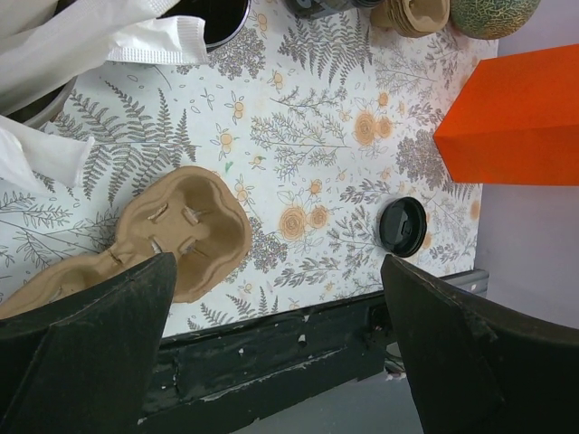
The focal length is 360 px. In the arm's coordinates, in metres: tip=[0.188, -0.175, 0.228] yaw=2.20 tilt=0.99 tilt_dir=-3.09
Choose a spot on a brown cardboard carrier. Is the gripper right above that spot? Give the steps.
Brown cardboard carrier: at (187, 216)
Where the gripper would land: (138, 224)
Gap right in the image ≈ 0.053 m
Gap up in the image ≈ 0.001 m
Image right, in the arm's axes = (cos(yaw), sin(yaw)) = (cos(2.20), sin(2.20)) = (-0.589, 0.808)
Image up, in the arm's axes = (-sin(yaw), cos(yaw)) = (-0.808, -0.589)
Move = gap right · image right + gap up · image up = 0.053 · (-0.589, 0.808) + 0.001 · (-0.808, -0.589) = (-0.032, 0.042) m
Goal = tip + move = (0.188, -0.175) + (-0.032, 0.042) = (0.156, -0.133) m
Length of the move = √((-0.032)² + 0.042²) = 0.053 m
Lined up (within 0.02 m)? 0.053 ≥ 0.02, so no
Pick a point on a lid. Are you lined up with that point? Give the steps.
Lid: at (403, 221)
Where the gripper would land: (138, 224)
Gap right in the image ≈ 0.394 m
Gap up in the image ≈ -0.023 m
Image right, in the arm's axes = (cos(yaw), sin(yaw)) = (cos(2.20), sin(2.20)) = (-0.589, 0.808)
Image up, in the arm's axes = (-sin(yaw), cos(yaw)) = (-0.808, -0.589)
Move = gap right · image right + gap up · image up = 0.394 · (-0.589, 0.808) + (-0.023) · (-0.808, -0.589) = (-0.213, 0.332) m
Goal = tip + move = (0.188, -0.175) + (-0.213, 0.332) = (-0.025, 0.157) m
Length of the move = √((-0.213)² + 0.332²) = 0.394 m
Lined up (within 0.02 m)? 0.394 ≥ 0.02, so no
